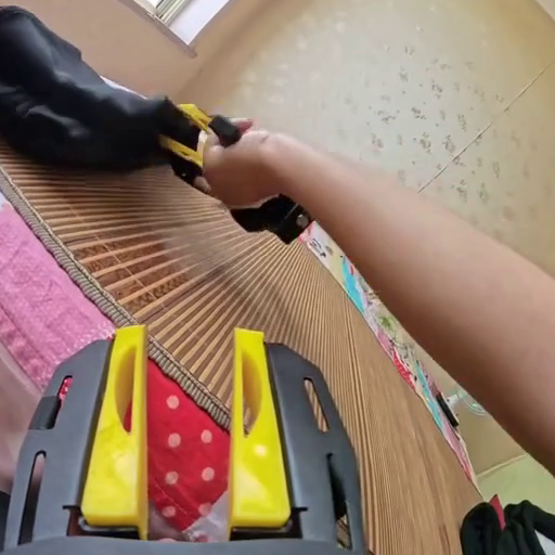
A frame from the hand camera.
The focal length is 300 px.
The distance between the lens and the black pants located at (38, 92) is 20 cm.
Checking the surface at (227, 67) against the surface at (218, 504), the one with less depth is the surface at (218, 504).
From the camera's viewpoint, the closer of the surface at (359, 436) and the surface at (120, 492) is the surface at (120, 492).
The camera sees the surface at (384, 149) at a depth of 154 cm.
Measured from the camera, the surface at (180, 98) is 161 cm away.
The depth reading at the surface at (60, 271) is 17 cm.
